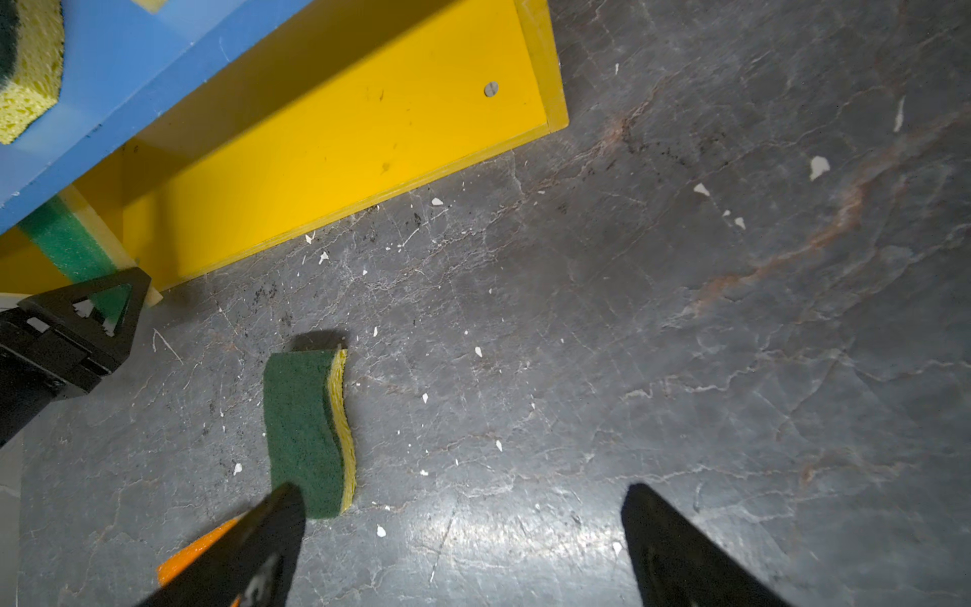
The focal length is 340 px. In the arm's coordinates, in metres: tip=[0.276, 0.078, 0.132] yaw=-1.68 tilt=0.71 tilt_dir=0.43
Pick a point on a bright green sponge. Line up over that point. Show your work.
Bright green sponge: pixel (69, 247)
Going straight down, the gripper lands at: (542, 416)
Error right in the picture ≈ -0.362 m
Error up in the picture ≈ 0.119 m
Picture right, in the arm's axes = (cos(yaw), sin(yaw)) = (cos(-1.68), sin(-1.68)) = (-0.109, -0.994)
Picture up, in the arm's axes = (-sin(yaw), cos(yaw)) = (0.994, -0.109)
Move = error right × picture right + error up × picture up = -0.362 × (-0.109, -0.994) + 0.119 × (0.994, -0.109) = (0.158, 0.347) m
Goal = tip + move = (0.276, 0.078) + (0.158, 0.347) = (0.434, 0.425) m
Length of the move = √(0.158² + 0.347²) = 0.381 m
Lined up to begin with (within 0.02 m)? 0.381 ≥ 0.02, so no
